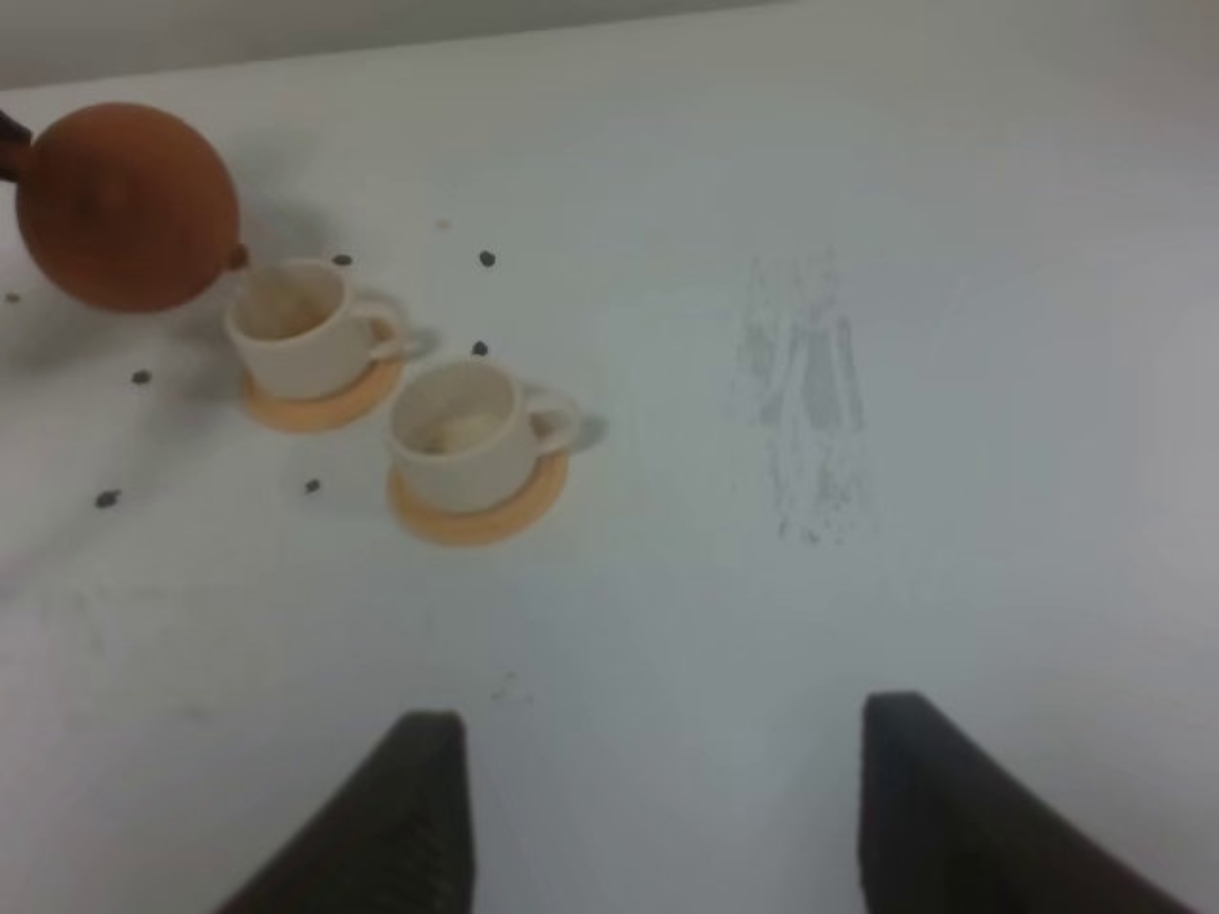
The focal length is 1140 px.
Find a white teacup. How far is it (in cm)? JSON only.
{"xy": [463, 419], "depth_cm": 47.1}
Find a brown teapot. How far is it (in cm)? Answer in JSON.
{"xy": [124, 195], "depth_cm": 43.8}
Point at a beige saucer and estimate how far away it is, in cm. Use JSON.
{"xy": [319, 414], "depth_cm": 49.7}
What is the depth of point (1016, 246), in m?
0.517
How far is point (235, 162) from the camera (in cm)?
64.2
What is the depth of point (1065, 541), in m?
0.412
